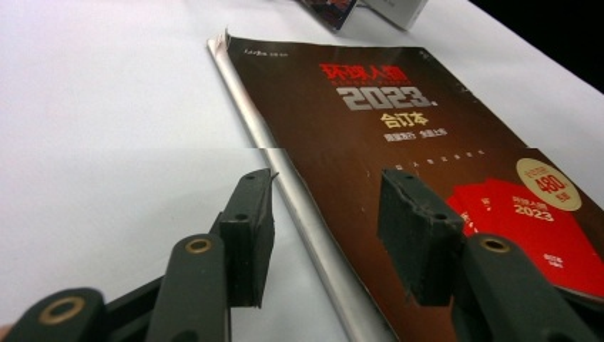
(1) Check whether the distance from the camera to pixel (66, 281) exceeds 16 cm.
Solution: No
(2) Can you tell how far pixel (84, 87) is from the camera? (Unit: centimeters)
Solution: 15 cm
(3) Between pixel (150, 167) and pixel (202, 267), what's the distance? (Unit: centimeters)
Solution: 9 cm
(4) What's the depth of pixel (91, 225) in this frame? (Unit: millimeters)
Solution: 111 mm
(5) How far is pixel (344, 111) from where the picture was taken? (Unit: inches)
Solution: 8 in
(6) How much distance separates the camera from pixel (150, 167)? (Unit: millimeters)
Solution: 134 mm
